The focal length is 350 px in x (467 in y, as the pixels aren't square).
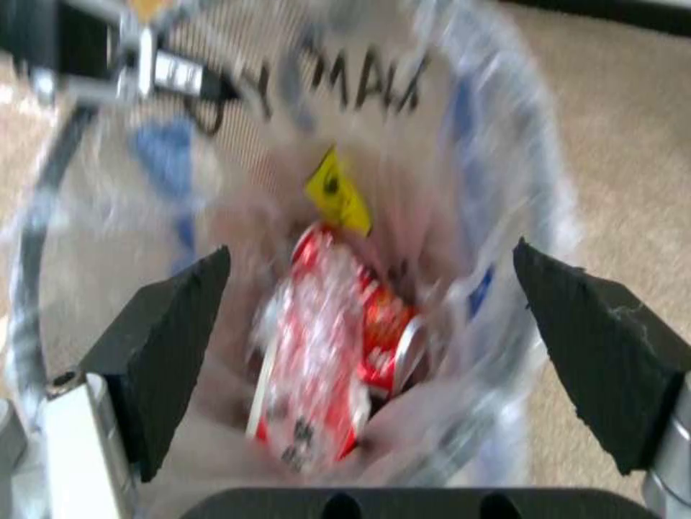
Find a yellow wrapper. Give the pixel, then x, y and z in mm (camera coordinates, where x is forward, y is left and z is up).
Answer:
(338, 191), at (282, 7, 40)

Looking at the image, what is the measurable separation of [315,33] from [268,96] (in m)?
0.04

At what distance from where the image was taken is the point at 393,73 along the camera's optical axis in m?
0.23

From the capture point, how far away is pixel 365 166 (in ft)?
0.86

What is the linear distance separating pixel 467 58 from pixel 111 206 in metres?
0.21

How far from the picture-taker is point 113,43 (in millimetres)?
171

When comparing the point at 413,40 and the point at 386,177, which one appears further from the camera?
the point at 386,177

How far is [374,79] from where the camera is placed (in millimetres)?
234

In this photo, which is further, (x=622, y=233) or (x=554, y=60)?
(x=554, y=60)

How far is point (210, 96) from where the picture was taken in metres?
0.22

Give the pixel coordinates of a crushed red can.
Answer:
(381, 324)

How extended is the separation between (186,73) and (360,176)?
0.13 metres

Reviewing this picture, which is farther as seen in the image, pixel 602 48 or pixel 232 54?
pixel 602 48

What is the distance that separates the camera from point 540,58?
0.87 metres

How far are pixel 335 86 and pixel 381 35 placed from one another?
4.4cm

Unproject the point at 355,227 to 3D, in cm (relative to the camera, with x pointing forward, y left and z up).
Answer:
(28.1, -0.7, 1.8)

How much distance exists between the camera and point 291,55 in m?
0.24

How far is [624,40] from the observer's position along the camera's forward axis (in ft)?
2.95

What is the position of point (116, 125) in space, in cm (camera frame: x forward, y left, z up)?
(19.6, 13.0, 5.5)
